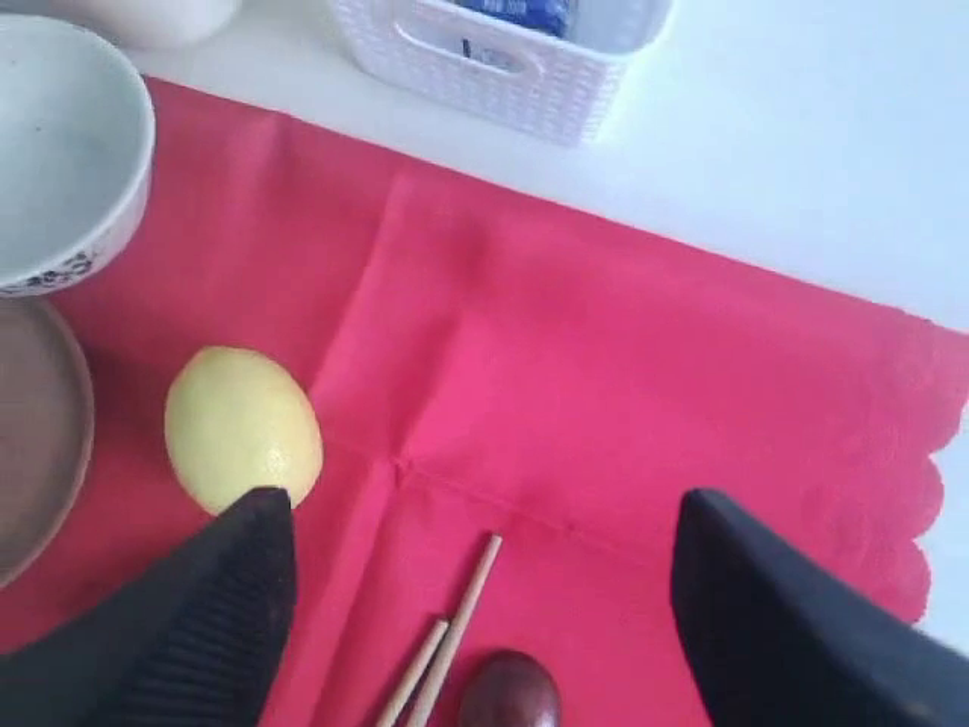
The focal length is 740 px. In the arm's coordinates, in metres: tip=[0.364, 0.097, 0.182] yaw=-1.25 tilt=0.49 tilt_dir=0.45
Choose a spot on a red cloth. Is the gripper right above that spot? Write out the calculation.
Red cloth: at (526, 370)
Where the gripper would land: (505, 474)
Error right in the picture ≈ 0.008 m
Error up in the picture ≈ 0.045 m
Picture right, in the arm's axes = (cos(yaw), sin(yaw)) = (cos(-1.25), sin(-1.25)) = (0.315, -0.949)
Picture up, in the arm's axes = (-sin(yaw), cos(yaw)) = (0.949, 0.315)
Move = error right × picture right + error up × picture up = 0.008 × (0.315, -0.949) + 0.045 × (0.949, 0.315) = (0.045, 0.007) m
New position = tip + move = (0.364, 0.097) + (0.045, 0.007) = (0.409, 0.104) m
Length of the move = √(0.045² + 0.007²) = 0.046 m
Lined up (within 0.02 m)? 0.046 ≥ 0.02, so no
